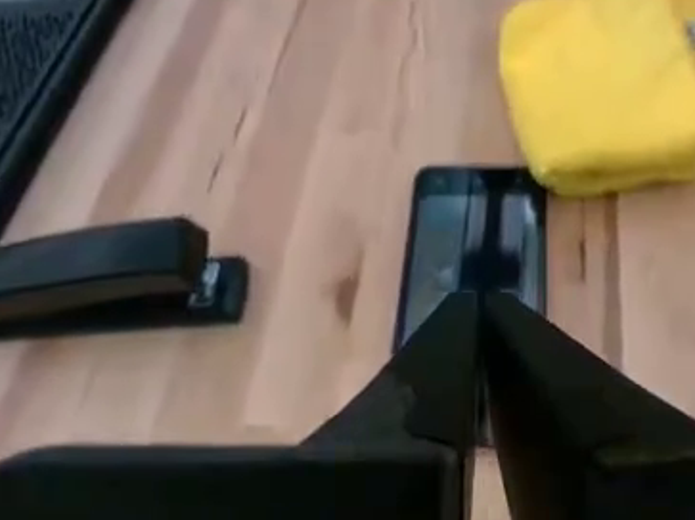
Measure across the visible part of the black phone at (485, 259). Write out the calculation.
Actual span ≈ 7.3 cm
Endpoints: (404, 259), (544, 259)
Span in pixels = 544 − 404 = 140 px
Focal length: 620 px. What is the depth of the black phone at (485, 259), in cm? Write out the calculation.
Depth = focal length × actual span ÷ span in pixels = 620 × 7.3 ÷ 140 = 32.3 cm
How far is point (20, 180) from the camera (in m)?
0.388
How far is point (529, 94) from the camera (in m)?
0.340
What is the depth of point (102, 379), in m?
0.313
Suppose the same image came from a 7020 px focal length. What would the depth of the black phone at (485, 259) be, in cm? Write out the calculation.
Depth = focal length × actual span ÷ span in pixels = 7020 × 7.3 ÷ 140 = 366.0 cm
